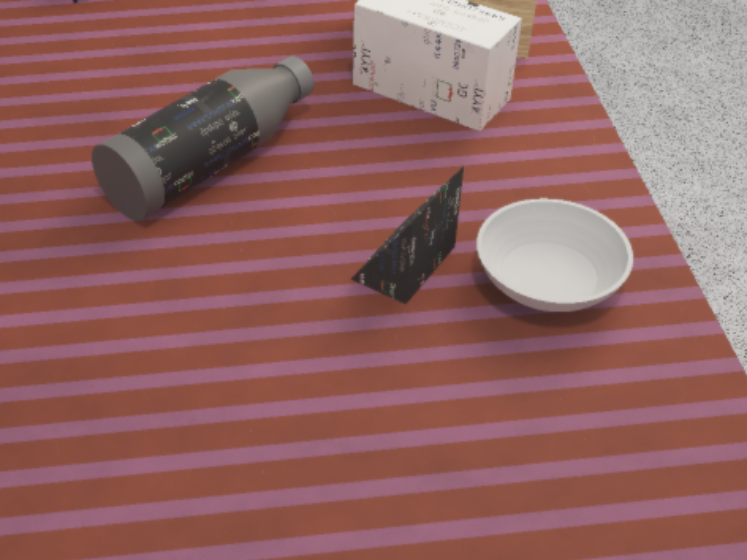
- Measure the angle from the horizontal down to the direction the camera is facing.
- 44 degrees
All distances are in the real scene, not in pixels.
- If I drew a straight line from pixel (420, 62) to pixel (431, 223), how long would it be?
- 178mm
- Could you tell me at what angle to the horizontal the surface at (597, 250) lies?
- 49 degrees
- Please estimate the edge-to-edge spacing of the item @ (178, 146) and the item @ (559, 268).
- 164mm
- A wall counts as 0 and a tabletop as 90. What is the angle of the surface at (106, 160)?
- 0 degrees
